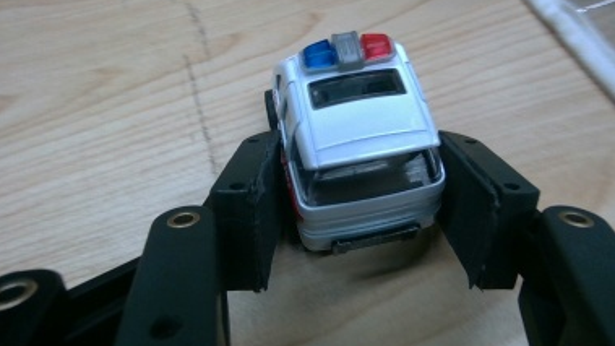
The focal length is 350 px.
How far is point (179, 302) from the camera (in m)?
0.053
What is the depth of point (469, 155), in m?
0.083
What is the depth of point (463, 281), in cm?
9.8
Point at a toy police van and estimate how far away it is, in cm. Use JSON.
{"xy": [348, 112], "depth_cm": 8.5}
